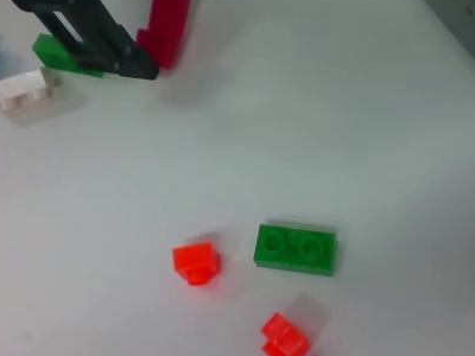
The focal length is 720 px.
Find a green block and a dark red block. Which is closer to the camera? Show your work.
Green block: at (284, 248), depth ≈ 28.4 cm
Dark red block: at (160, 38), depth ≈ 33.9 cm
Comparison: 28.4 < 33.9
Answer: green block
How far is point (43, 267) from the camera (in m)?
0.312
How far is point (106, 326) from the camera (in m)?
0.296
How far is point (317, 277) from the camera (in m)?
0.287
